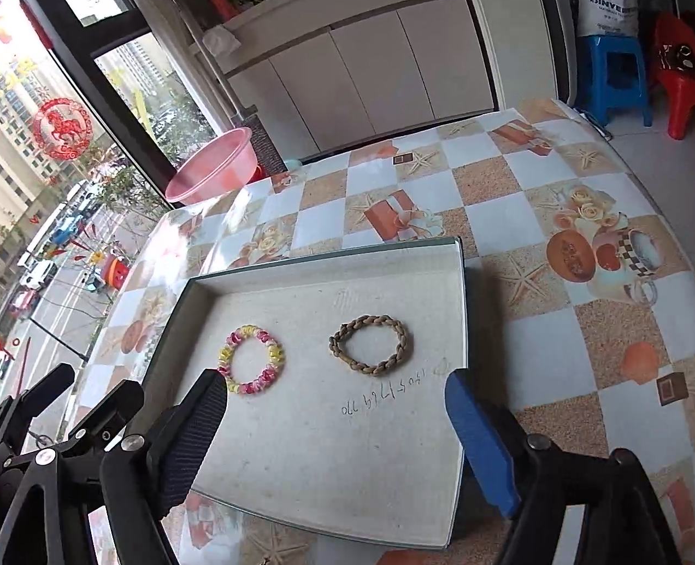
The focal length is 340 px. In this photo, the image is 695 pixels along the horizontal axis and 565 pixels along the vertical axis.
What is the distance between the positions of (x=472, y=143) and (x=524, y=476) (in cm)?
38.0

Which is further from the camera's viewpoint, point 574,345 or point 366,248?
point 366,248

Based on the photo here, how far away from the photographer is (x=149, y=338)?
1.205 ft

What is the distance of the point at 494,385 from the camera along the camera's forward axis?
0.199 metres

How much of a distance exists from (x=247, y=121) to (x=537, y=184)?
131.9 centimetres

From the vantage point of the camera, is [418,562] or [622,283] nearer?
[418,562]

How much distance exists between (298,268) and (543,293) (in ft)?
0.689

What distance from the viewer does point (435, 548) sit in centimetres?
12.3

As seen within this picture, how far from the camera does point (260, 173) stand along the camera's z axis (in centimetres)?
114.9

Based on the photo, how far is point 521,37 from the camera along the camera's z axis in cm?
89.0

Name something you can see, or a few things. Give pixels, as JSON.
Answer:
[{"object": "tray", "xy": [333, 528]}]

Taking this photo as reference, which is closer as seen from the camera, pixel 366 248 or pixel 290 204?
pixel 366 248

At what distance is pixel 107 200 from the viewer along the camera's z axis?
0.945 m

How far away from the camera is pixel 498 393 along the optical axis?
0.195m

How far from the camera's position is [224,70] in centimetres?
119.6

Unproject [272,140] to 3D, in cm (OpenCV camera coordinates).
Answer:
(-35.9, -69.4, 151.1)

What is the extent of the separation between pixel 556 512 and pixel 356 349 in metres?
0.207

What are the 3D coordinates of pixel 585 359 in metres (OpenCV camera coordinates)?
(0.160, 0.051, 0.180)
